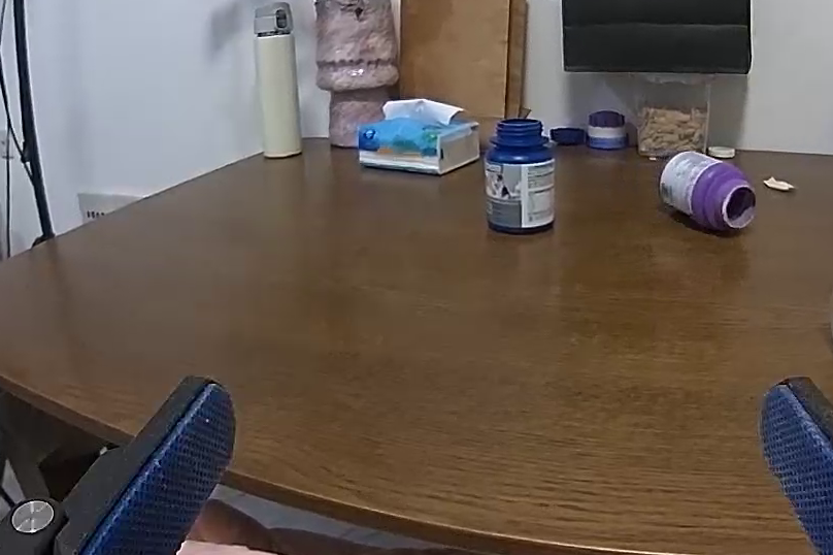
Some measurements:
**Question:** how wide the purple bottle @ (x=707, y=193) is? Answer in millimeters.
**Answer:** About 64 mm

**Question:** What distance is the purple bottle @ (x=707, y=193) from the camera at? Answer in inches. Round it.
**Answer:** About 21 in

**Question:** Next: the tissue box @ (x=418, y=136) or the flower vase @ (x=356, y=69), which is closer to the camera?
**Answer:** The tissue box

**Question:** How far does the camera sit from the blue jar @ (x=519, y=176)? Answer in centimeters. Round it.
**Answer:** About 55 cm

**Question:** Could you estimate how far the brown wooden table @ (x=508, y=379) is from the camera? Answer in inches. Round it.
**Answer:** About 13 in

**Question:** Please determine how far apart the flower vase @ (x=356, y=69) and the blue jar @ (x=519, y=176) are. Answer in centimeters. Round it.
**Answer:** About 48 cm

